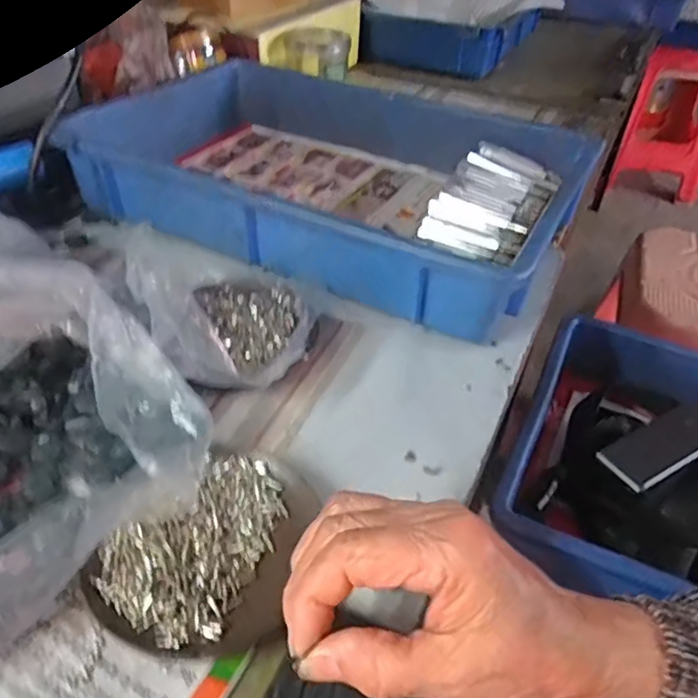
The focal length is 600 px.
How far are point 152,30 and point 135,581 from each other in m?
0.590

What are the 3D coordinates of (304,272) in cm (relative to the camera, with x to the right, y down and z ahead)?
(-3.5, -6.0, 47.1)

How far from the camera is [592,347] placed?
0.630 metres

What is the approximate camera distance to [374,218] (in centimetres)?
57.9

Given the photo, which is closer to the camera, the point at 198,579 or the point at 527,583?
the point at 527,583

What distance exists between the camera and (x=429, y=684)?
0.670 ft

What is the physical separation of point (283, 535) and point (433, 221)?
32.1 cm

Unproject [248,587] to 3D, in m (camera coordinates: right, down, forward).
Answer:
(-0.048, 0.114, 0.285)

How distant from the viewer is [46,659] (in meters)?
0.263

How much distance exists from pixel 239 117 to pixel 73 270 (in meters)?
0.461

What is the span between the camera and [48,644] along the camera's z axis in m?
0.268

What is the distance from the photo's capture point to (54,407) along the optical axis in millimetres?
360

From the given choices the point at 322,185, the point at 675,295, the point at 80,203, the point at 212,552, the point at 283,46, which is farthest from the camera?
the point at 675,295

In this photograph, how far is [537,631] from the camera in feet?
0.683

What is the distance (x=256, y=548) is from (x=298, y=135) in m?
0.556

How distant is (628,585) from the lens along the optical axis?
410 millimetres

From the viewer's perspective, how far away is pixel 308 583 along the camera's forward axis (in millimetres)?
215

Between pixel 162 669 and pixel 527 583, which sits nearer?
pixel 527 583

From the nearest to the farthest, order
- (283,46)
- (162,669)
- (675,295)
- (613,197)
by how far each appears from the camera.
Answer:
(162,669), (283,46), (675,295), (613,197)

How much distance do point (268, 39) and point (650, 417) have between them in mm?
625

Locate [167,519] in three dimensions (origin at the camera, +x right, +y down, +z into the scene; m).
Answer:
(-0.091, 0.085, 0.299)

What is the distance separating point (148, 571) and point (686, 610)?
0.238 m

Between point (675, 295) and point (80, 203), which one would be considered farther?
point (675, 295)
